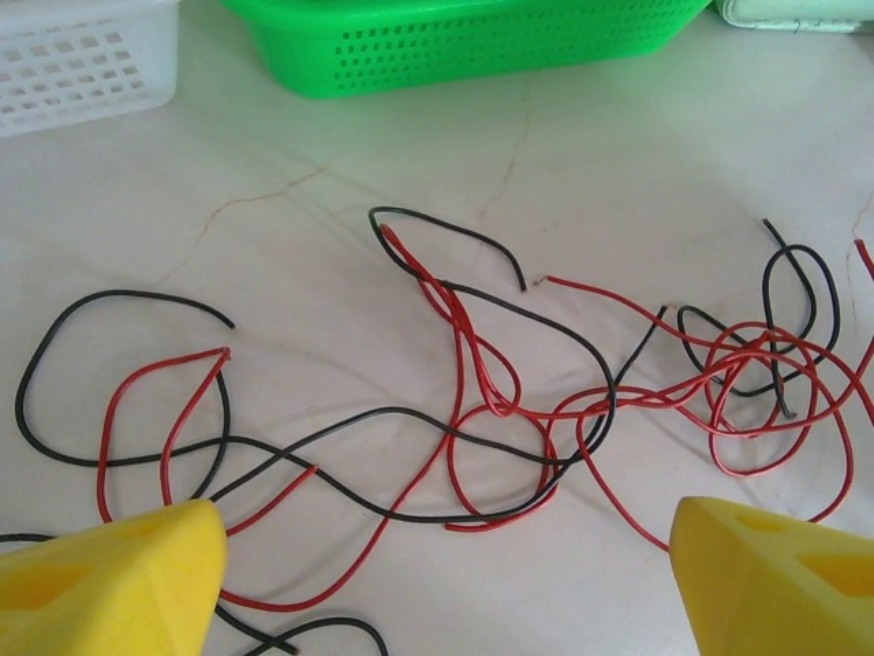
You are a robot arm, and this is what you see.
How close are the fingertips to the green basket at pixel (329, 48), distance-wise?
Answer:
270 millimeters
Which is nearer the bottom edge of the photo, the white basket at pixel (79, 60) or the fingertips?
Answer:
the fingertips
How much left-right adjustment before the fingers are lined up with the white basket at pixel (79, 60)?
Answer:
left by 173 millimeters
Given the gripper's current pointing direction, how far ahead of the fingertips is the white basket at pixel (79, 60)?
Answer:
212 millimeters
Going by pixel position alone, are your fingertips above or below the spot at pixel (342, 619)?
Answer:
above
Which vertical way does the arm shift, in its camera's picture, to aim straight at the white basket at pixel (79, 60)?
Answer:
up
